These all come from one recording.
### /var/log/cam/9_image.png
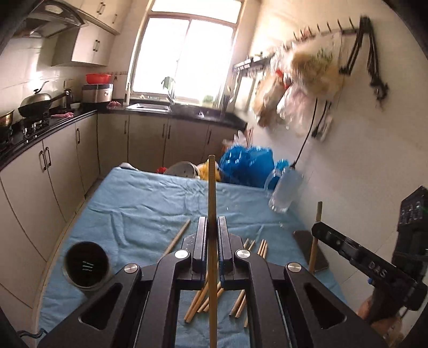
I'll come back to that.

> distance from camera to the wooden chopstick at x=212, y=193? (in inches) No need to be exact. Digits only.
5
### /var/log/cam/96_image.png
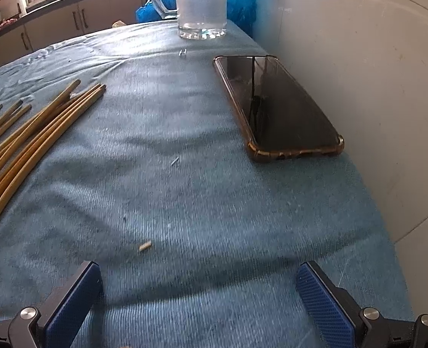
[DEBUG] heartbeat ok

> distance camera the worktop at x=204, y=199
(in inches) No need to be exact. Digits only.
5
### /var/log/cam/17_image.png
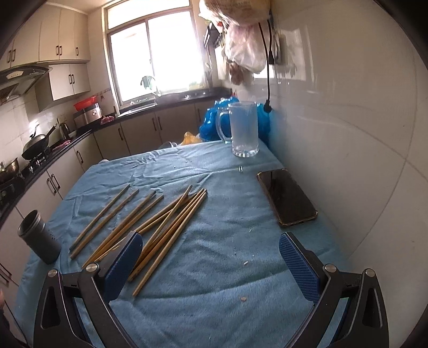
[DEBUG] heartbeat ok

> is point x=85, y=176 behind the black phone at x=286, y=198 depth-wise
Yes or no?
Yes
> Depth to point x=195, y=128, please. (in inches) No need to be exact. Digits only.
57
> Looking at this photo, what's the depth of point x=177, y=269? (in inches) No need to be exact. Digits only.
8
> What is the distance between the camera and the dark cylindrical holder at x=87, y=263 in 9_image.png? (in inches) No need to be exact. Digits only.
7
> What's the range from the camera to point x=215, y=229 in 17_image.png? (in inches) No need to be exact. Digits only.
11
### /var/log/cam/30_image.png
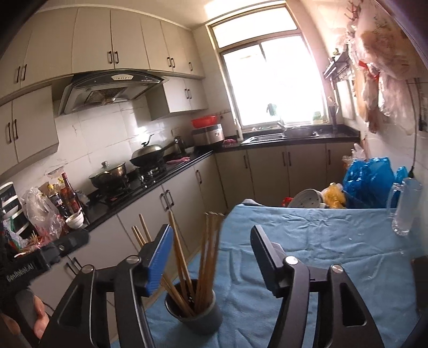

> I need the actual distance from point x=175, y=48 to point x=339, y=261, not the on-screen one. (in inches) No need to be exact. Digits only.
85
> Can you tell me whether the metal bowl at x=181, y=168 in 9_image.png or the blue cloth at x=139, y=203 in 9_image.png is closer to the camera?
blue cloth
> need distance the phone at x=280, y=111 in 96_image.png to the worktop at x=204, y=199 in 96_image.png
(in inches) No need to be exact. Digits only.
4
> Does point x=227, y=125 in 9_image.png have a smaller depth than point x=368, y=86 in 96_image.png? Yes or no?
No
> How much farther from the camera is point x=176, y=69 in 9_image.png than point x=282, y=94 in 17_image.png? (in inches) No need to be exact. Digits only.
44
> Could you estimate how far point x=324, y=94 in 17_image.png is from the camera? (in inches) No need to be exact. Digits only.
11
